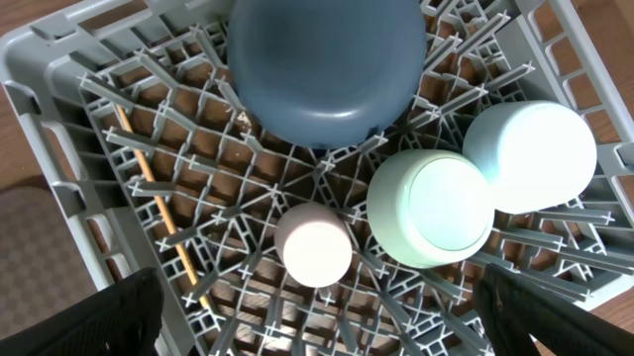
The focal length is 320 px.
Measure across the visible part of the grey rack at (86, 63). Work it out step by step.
Physical size: about 53.6 cm
Edges: (46, 177), (618, 177)
Size in pixels = 618 - 46 = 572 px
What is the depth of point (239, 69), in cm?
29.1
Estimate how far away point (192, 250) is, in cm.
35.3
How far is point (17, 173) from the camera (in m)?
0.359
